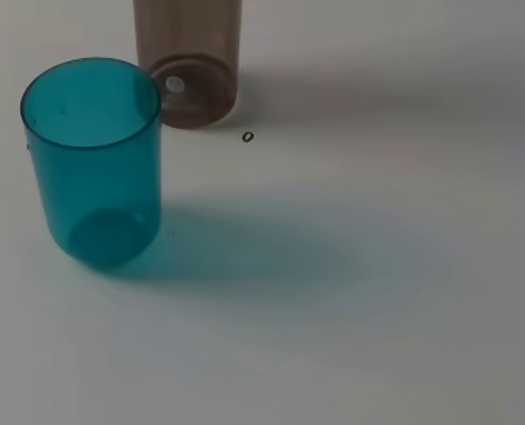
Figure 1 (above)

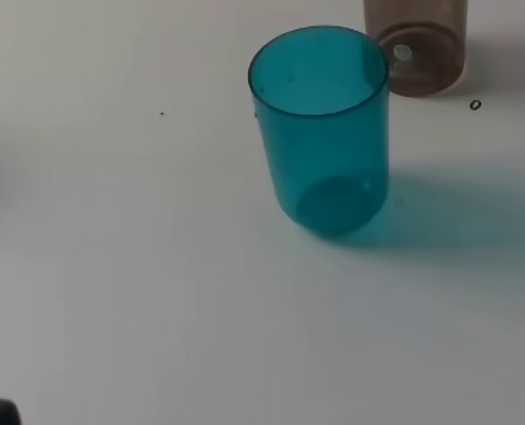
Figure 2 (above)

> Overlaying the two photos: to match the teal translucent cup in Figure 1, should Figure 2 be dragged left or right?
Left
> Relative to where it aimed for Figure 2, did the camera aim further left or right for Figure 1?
Right
